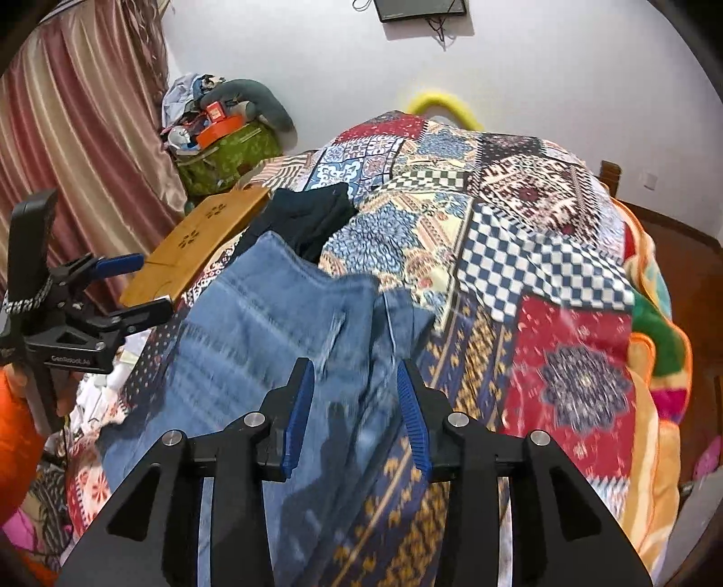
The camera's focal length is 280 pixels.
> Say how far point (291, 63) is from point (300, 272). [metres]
1.595 meters
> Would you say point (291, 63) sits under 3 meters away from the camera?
Yes
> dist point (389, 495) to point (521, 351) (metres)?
0.205 meters
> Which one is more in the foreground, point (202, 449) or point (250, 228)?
Point (202, 449)
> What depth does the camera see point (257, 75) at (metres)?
1.213 meters
